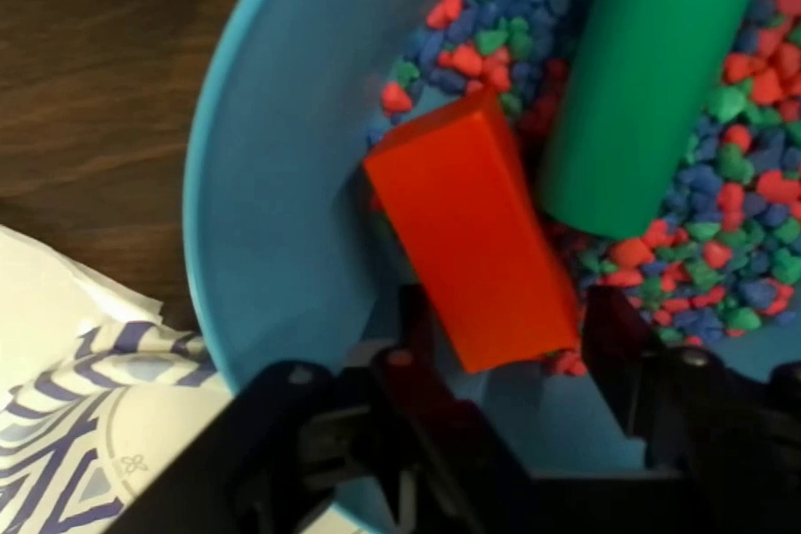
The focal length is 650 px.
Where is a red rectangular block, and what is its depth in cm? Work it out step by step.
Location: (472, 233)
Endpoints: (410, 264), (537, 214)
Apparent size = sqrt((537 - 410)^2 + (264 - 214)^2) = 136 px
Physical size ≈ 3.0 cm
Depth = focal length * physical size / apparent size = 650 * 3.0 / 136 = 14.3 cm
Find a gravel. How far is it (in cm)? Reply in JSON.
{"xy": [782, 170], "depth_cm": 16.1}
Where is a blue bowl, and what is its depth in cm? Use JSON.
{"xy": [239, 198], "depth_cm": 12.7}
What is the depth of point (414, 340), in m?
0.134
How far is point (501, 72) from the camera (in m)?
0.160
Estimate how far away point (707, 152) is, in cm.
15.8
